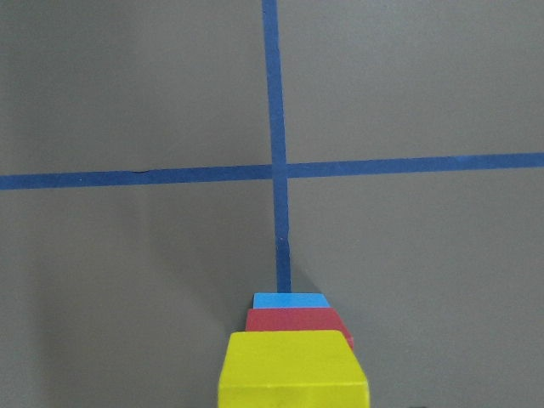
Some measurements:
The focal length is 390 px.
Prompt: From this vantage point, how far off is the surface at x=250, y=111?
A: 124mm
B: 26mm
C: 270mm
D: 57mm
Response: C

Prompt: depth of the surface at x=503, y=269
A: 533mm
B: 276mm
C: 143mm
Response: B

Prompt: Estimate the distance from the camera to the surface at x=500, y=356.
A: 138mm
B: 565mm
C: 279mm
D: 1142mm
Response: C

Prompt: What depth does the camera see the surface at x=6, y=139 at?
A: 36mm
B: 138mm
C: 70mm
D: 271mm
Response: D

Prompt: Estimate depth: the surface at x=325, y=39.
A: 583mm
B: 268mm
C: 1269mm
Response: B

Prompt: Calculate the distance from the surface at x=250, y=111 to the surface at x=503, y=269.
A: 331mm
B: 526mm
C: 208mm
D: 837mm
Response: C

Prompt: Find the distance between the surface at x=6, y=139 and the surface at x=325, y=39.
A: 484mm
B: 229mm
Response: B

